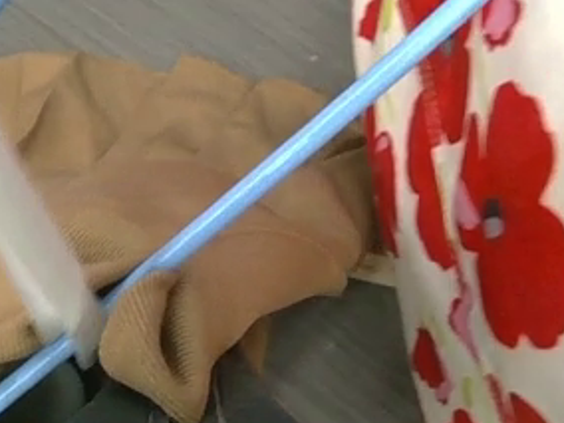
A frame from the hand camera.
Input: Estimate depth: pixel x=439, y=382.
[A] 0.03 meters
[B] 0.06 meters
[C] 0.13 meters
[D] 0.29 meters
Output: D
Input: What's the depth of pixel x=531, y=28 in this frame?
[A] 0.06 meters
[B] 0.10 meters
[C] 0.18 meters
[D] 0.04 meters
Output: C
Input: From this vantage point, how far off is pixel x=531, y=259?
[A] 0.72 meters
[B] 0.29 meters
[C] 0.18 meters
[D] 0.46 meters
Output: C
